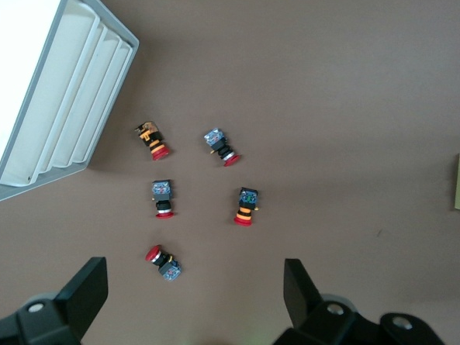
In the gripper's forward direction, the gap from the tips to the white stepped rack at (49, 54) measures 0.197 m.
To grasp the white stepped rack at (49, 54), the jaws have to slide left.
